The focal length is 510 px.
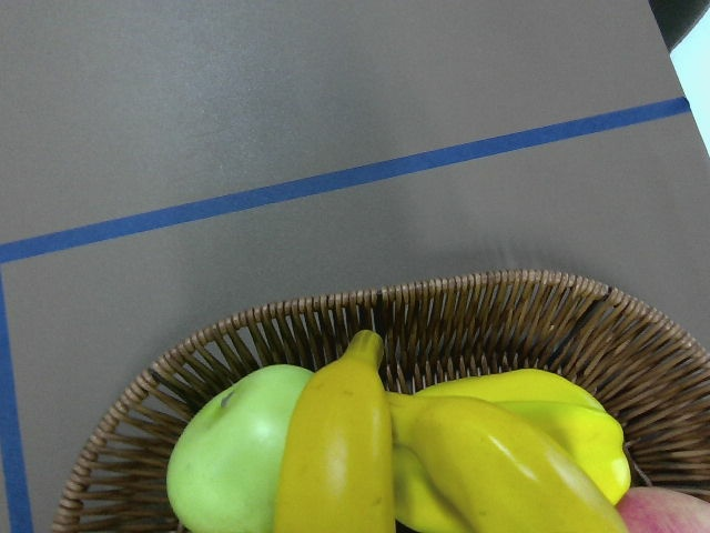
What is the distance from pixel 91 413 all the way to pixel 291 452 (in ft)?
0.481

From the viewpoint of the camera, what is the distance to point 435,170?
0.288 metres

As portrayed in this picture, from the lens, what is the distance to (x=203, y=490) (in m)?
0.186

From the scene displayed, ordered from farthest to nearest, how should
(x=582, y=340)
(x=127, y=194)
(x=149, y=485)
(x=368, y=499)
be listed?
1. (x=127, y=194)
2. (x=582, y=340)
3. (x=149, y=485)
4. (x=368, y=499)

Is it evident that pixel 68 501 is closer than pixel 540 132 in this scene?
Yes

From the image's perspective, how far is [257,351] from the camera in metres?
0.237

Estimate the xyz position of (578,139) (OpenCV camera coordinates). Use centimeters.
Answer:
(13.0, -7.3, 29.7)

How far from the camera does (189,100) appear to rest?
0.287 m

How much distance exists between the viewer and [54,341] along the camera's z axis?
0.849ft

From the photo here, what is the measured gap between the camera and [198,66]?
0.292 metres

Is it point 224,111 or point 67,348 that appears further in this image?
point 224,111

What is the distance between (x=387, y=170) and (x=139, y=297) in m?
0.149

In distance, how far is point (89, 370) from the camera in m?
0.257

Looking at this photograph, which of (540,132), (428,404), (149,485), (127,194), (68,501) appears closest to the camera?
(428,404)

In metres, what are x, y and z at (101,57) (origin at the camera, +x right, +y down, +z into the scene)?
(-0.144, -0.117, 0.289)

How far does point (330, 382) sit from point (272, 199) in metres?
0.138

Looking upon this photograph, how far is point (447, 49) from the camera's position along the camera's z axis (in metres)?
0.303

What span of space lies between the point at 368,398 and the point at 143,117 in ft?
0.691

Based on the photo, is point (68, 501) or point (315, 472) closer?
point (315, 472)

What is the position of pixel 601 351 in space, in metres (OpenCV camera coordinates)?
(0.120, 0.042, 0.249)

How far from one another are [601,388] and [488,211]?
4.25 inches

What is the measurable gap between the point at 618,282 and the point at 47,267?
0.306 meters

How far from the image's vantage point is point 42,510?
24.4cm
